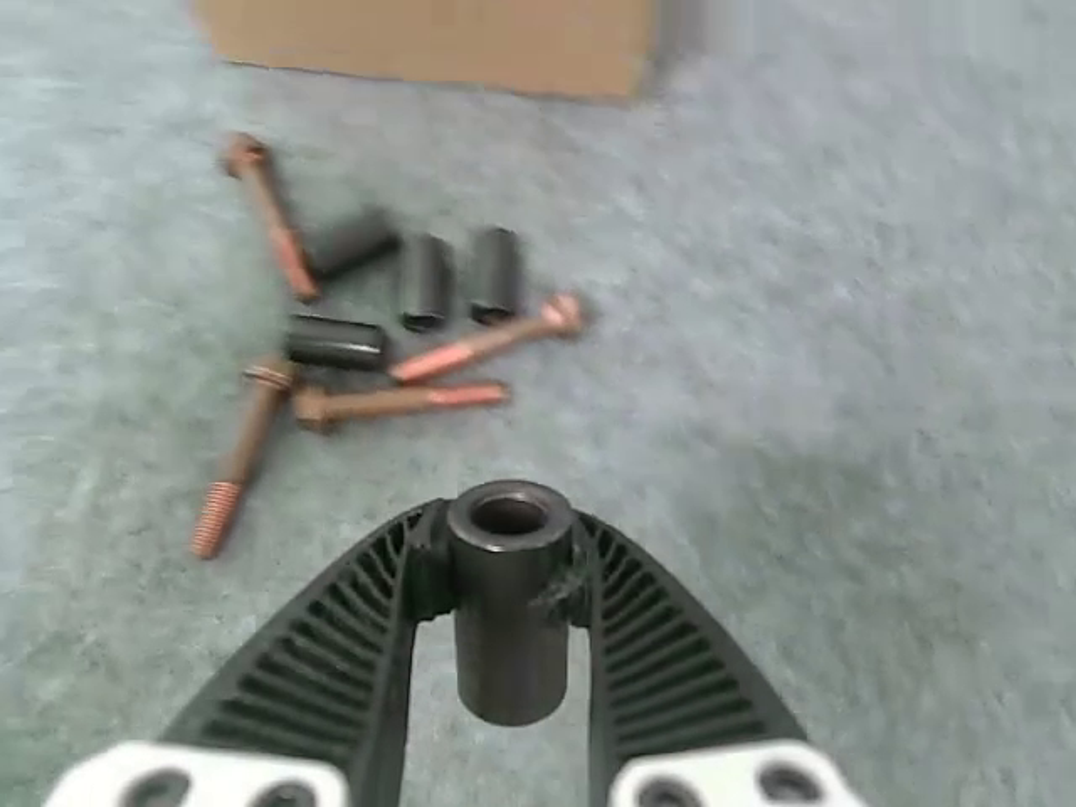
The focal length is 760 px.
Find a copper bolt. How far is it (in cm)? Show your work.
Position in the image: (562, 320)
Endpoints: (391, 373), (581, 309)
Apparent size = √((581 - 391)² + (373 - 309)²) = 200 px
True size ≈ 7.5 cm
Depth = focal length · true size / apparent size = 760 · 7.5 / 200 = 28.5 cm
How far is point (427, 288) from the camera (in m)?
0.285
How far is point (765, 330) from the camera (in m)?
0.298
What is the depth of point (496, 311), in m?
0.288
